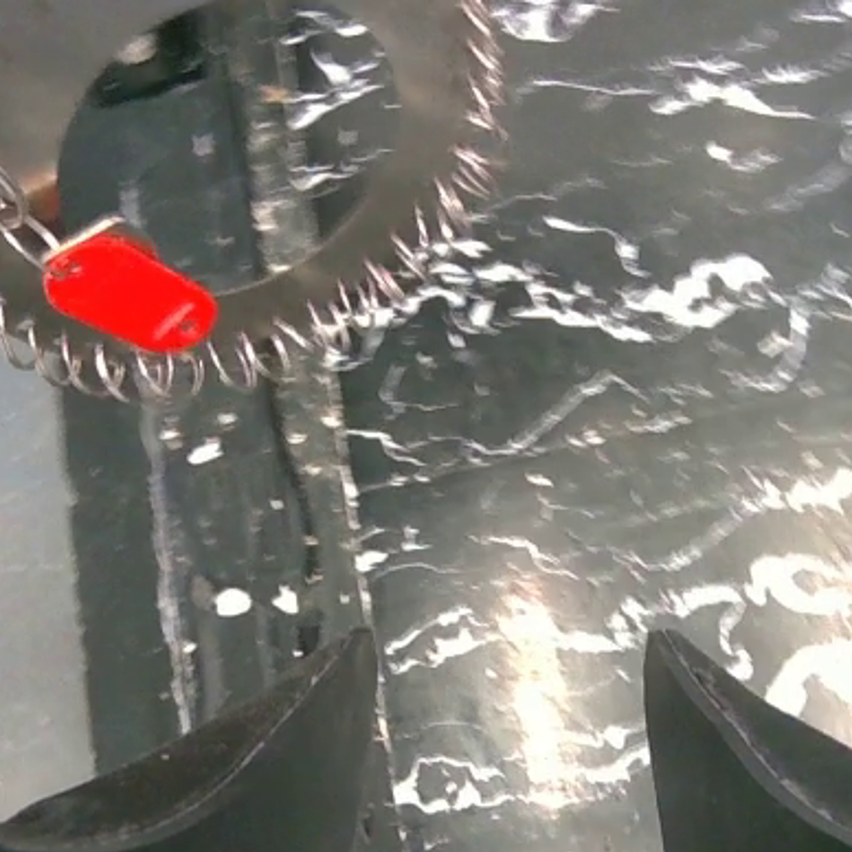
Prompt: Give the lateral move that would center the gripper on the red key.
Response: left by 89 mm

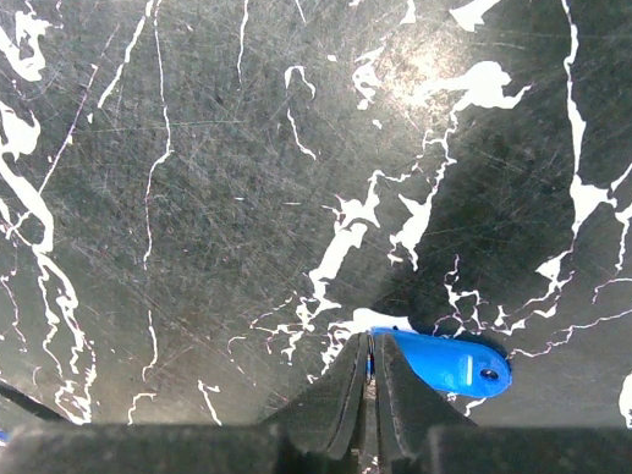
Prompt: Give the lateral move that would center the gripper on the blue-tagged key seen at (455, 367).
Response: right by 25 mm

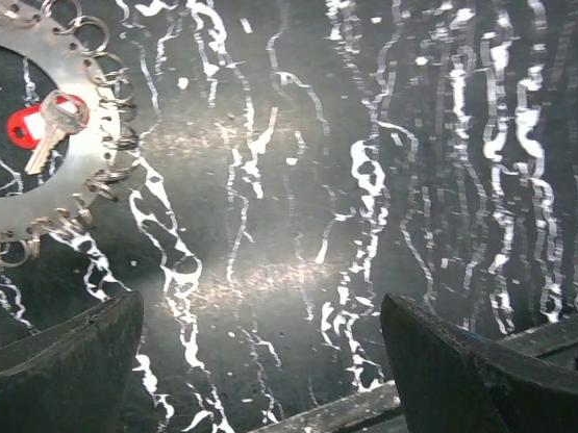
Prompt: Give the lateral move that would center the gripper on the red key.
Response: left by 141 mm

